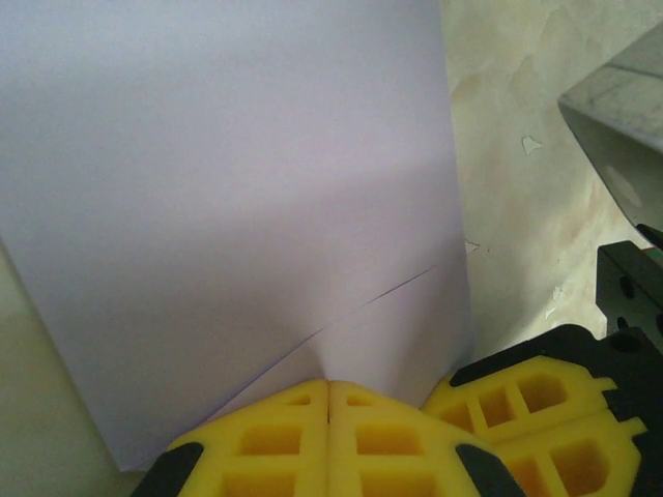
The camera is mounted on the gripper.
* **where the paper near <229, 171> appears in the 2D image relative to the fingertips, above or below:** Above.
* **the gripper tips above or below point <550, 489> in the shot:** Above.
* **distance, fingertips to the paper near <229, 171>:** 56 millimeters.
